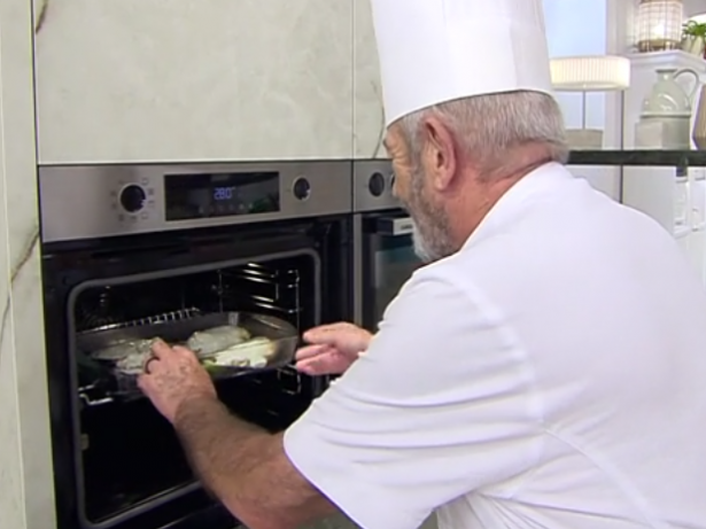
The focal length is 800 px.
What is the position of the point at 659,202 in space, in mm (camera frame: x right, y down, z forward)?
(1522, -308, 3943)

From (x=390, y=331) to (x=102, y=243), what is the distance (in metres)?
0.43

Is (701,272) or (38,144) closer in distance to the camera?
(38,144)

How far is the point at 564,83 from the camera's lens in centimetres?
287

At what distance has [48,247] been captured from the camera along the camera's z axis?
1.01 meters

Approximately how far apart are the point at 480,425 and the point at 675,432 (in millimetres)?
225

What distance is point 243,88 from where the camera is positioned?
1.22 m

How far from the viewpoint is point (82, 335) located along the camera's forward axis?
48.2 inches

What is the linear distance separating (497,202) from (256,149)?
443mm

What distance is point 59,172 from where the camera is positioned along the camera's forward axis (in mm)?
1008

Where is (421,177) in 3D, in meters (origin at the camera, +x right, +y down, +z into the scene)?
(0.09, -0.11, 1.01)

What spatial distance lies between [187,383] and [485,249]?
0.51 m

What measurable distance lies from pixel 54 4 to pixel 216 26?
25cm

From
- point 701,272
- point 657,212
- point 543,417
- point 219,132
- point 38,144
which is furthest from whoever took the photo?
point 701,272

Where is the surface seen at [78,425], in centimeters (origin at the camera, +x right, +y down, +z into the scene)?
(-37, 22, 108)

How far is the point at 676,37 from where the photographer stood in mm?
3642

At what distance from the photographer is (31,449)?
40.5 inches

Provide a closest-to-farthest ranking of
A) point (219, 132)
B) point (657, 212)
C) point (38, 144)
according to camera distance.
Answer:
point (38, 144)
point (219, 132)
point (657, 212)

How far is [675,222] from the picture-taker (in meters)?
4.15

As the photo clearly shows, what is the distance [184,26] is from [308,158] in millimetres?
305

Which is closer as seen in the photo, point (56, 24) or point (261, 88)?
point (56, 24)

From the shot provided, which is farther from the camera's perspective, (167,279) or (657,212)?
(657,212)

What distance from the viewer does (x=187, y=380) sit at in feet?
3.75
